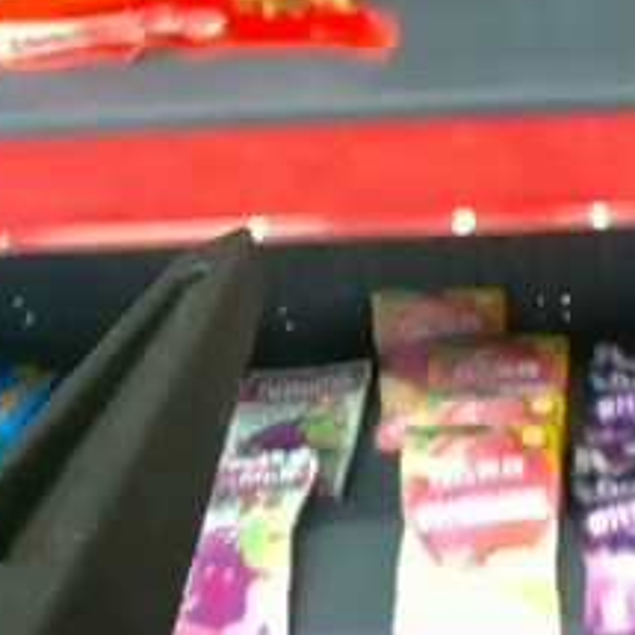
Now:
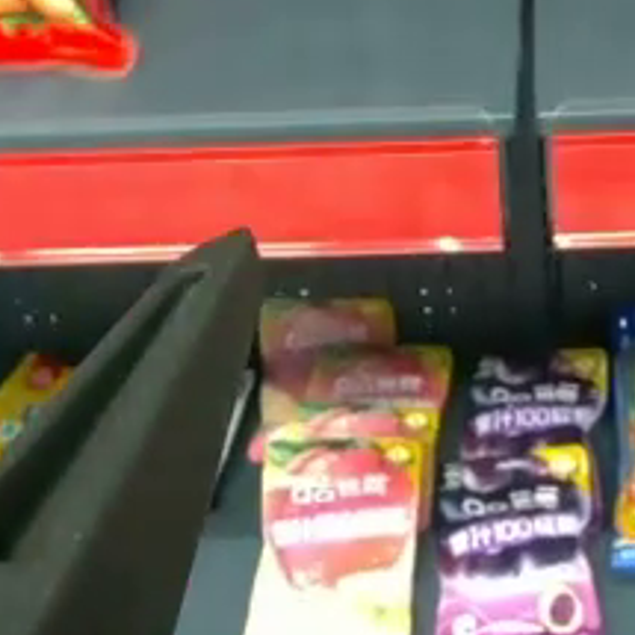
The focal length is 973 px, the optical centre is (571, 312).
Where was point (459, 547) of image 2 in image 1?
[598, 528]
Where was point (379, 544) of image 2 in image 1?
[522, 526]
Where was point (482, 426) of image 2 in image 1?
[606, 411]
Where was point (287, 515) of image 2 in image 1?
[429, 498]
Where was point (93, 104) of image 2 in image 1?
[368, 81]
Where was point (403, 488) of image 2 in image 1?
[541, 470]
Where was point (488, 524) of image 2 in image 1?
[625, 505]
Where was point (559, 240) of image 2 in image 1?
out of view
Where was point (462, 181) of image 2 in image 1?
out of view
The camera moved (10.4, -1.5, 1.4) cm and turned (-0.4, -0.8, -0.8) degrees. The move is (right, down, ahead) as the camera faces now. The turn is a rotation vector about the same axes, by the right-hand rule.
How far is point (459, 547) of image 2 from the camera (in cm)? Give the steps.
Same point in image 1: (598, 528)
Lens distortion: small
With the camera's turn undone = (598, 528) rotated by (0.4, 0.8, 0.8) degrees = (609, 521)
Disparity in x = 609 - 459 = 150 px
Pixels from centre = 609 - 571 = 38 px
Depth = (focal length × move right - pixels from centre × move ahead) / disparity = (973 × 10.4 - 38 × 1.4) / 150 = (10119.2 - 53.2) / 150 = 10066 / 150 = 67.1 cm
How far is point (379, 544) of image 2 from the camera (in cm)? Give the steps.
Same point in image 1: (522, 526)
Lens distortion: small
With the camera's turn undone = (522, 526) rotated by (0.4, 0.8, 0.8) degrees = (533, 518)
Disparity in x = 533 - 379 = 154 px
Pixels from centre = 533 - 571 = -38 px
Depth = (focal length × move right - pixels from centre × move ahead) / disparity = (973 × 10.4 - (-38) × 1.4) / 154 = (10119.2 - (-53.2)) / 154 = 10172.4 / 154 = 66.1 cm
